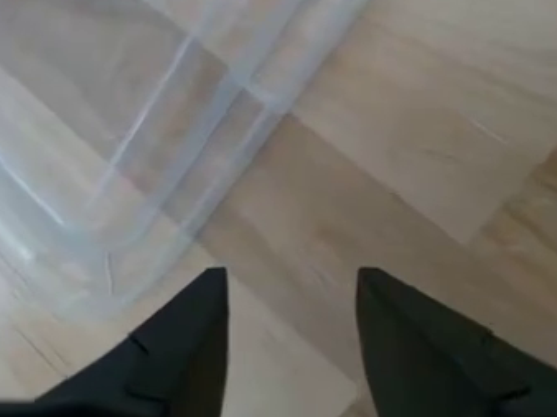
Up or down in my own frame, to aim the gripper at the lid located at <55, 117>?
Move up.
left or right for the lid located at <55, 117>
The answer is left.
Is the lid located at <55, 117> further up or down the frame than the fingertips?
The lid located at <55, 117> is further up in the frame.
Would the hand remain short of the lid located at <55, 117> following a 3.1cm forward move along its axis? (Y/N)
Y
